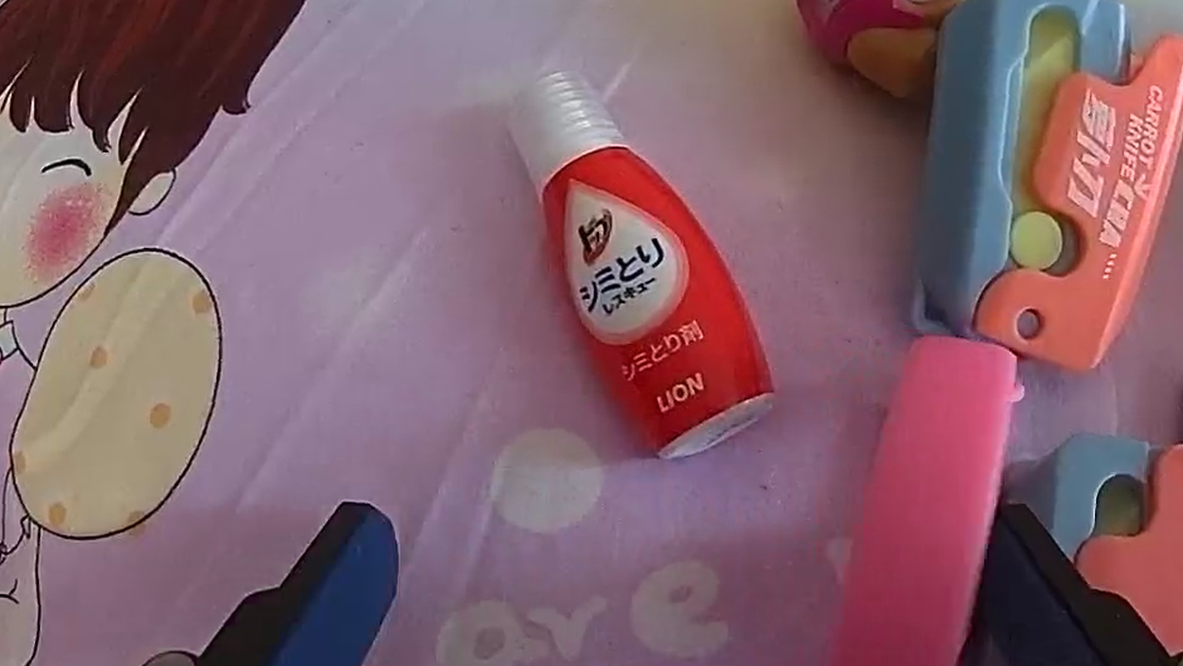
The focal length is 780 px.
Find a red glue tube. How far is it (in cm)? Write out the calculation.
Position in the image: (665, 319)
Opposite edges: (565, 290), (701, 227)
Span in the image = √((701 − 565)² + (290 − 227)²) = 150 px
Actual span ≈ 2.5 cm
Distance from the camera = focal length × actual span / span in the image = 780 × 2.5 / 150 = 13.0 cm
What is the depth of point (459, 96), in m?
0.159
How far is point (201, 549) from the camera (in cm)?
11.9
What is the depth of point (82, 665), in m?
0.106
